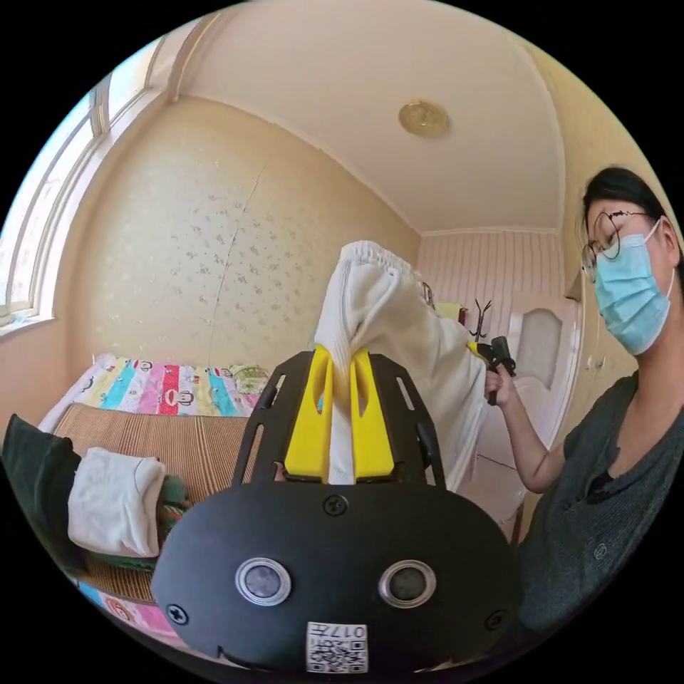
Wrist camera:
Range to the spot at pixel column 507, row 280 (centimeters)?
Approx. 221.1cm.
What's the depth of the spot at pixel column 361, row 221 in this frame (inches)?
Approx. 91.5in.
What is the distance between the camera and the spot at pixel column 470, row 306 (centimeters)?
Approx. 257.9cm.
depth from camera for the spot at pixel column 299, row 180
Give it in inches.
Approx. 66.0in.
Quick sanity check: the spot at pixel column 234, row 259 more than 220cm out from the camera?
No.
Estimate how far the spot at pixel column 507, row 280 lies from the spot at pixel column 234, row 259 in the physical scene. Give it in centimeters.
Approx. 339.4cm.
